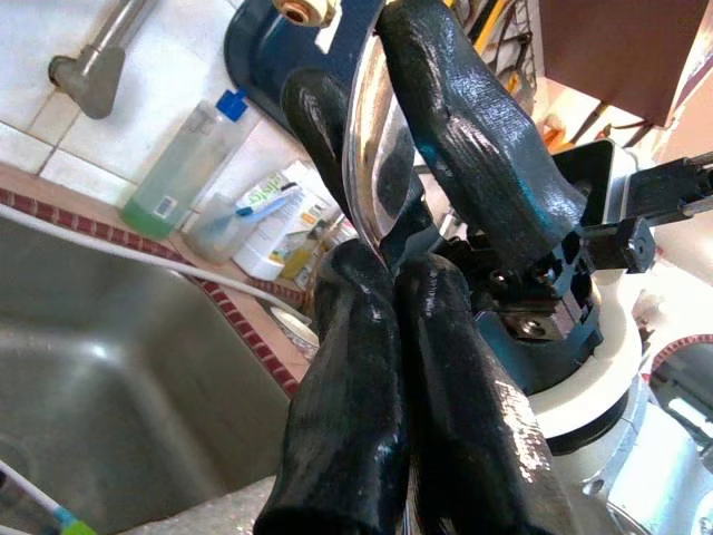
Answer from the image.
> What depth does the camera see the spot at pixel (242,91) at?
Looks like 21 inches.
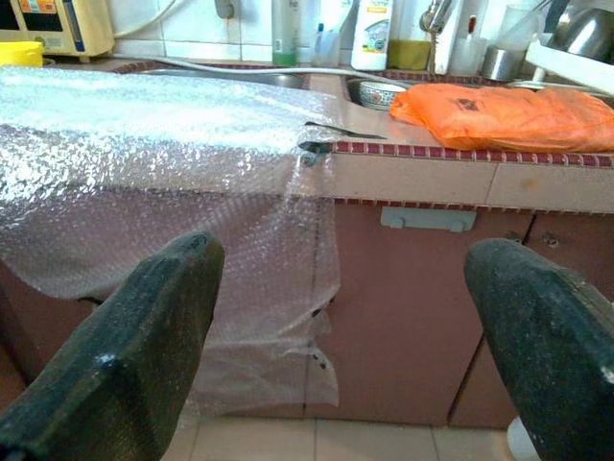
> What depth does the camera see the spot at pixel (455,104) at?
Looks like 19 inches.
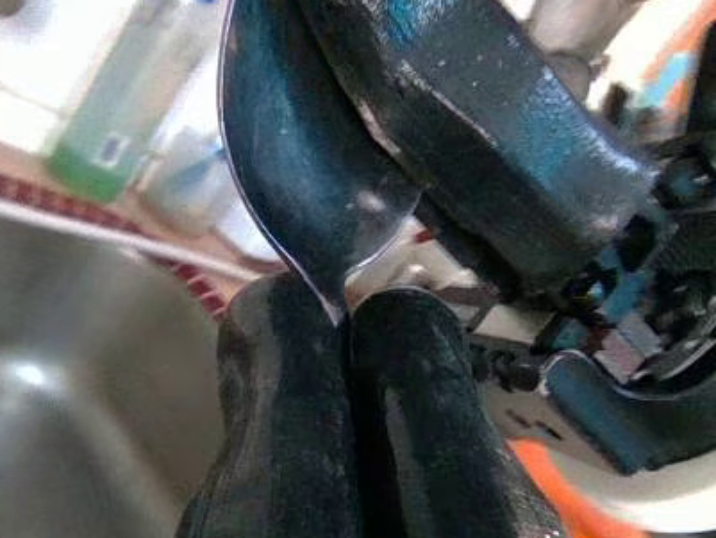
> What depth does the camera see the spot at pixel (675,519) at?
Looks like 5 inches.
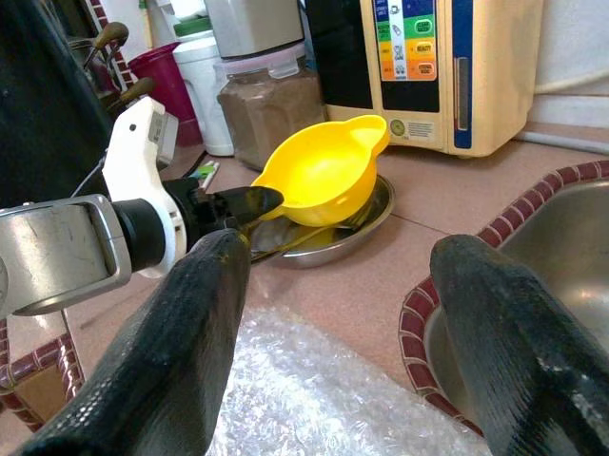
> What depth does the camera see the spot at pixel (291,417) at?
Looks like 7 inches.
